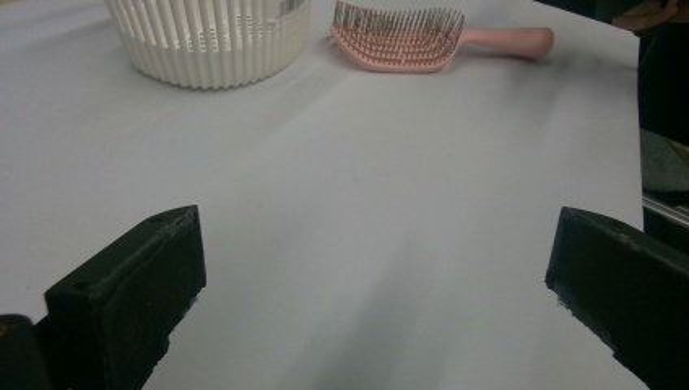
what depth is the point at (450, 307) at
Give it in inches.
~6.8 inches.

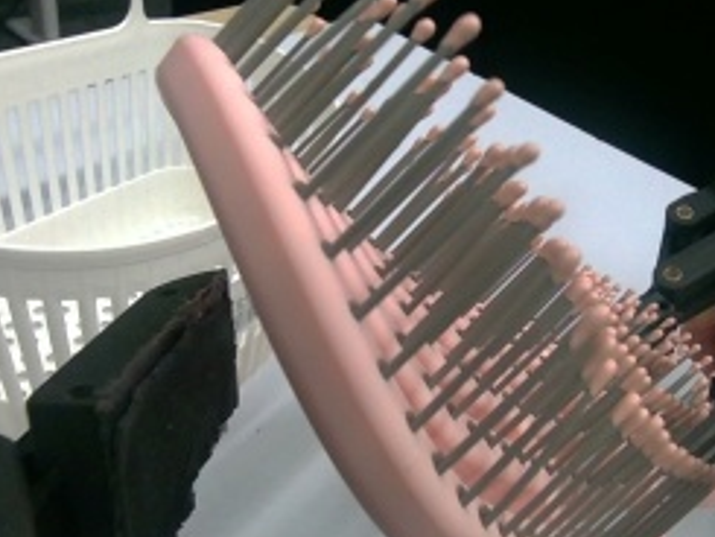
what depth is the point at (211, 474) at
Give it in inches.
~9.3 inches.

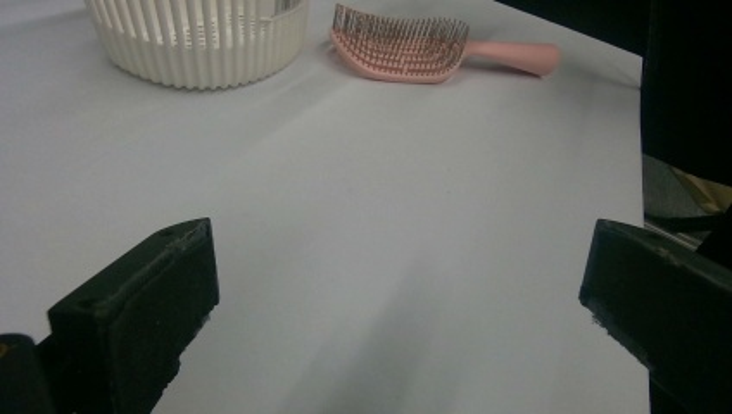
what depth is the point at (21, 176) at
Give it in inches.
~7.1 inches.

